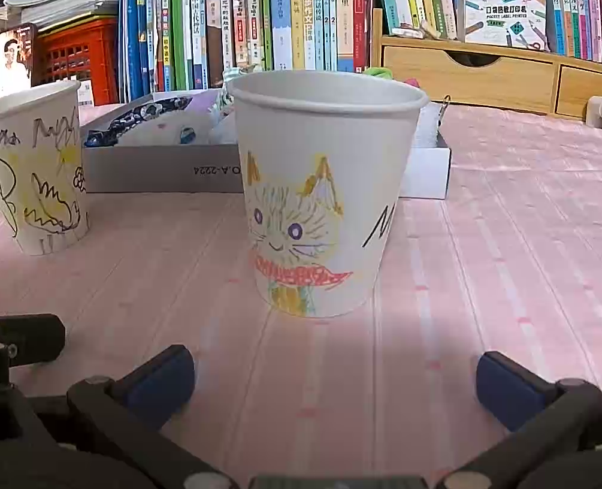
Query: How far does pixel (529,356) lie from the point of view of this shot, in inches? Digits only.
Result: 6.2
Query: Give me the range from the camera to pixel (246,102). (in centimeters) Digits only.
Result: 14.7
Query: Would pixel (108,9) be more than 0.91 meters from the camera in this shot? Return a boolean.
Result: False
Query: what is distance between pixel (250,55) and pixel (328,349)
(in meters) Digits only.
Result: 0.540
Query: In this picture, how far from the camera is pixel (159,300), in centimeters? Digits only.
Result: 19.7
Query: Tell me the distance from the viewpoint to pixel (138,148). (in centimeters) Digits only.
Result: 28.7
